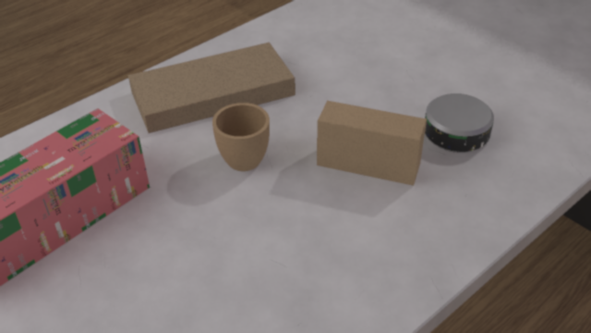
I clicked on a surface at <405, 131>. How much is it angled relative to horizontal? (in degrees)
0
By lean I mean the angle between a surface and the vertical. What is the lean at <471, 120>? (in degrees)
90
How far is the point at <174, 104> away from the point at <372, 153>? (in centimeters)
26.9
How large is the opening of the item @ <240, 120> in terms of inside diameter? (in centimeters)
5.9
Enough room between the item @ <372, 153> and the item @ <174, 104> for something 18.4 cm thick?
Nope
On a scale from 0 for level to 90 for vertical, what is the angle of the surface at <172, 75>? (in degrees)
0
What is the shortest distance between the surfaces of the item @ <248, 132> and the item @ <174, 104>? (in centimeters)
6.6
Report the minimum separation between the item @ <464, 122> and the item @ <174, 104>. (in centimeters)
18.2
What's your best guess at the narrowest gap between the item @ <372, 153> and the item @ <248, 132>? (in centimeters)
5.7
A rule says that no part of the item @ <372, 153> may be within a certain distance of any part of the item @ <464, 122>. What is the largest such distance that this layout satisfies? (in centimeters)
3.7
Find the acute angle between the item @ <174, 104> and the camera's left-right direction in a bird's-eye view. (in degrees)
23
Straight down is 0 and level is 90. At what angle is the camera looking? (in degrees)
48
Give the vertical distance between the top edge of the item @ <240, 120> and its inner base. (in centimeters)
5.6
